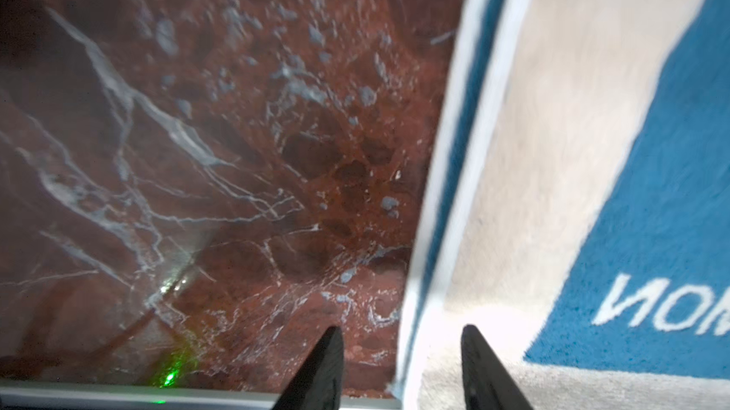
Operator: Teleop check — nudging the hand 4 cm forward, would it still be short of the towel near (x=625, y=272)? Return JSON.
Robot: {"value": false}
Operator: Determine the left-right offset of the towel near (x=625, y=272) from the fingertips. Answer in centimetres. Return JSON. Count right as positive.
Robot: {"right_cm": 8.9}
